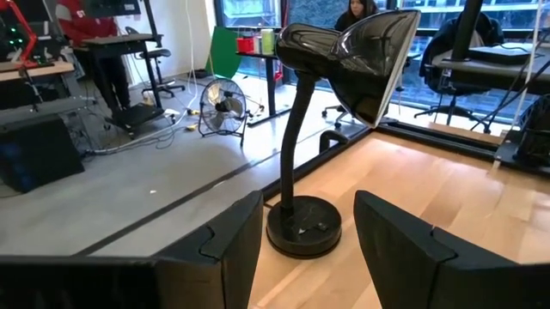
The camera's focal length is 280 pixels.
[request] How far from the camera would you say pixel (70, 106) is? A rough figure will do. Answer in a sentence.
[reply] The depth of pixel (70, 106) is 2.4 m.
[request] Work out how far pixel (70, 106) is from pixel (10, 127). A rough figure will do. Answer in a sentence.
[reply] A straight line from pixel (70, 106) to pixel (10, 127) would be 0.5 m long.
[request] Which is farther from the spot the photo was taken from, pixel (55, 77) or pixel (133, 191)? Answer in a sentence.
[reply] Comparing how far pixel (55, 77) and pixel (133, 191) are from the camera, the farther is pixel (55, 77).
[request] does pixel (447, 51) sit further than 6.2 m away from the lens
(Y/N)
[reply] N
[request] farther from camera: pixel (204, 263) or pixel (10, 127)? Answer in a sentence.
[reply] Given pixel (204, 263) and pixel (10, 127), the farther one from the lens is pixel (10, 127).
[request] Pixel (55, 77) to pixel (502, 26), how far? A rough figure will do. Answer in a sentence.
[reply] The vector from pixel (55, 77) to pixel (502, 26) has a length of 4.3 m.
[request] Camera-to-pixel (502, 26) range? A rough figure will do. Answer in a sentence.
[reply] From the viewpoint of this photo, pixel (502, 26) is 2.7 m away.
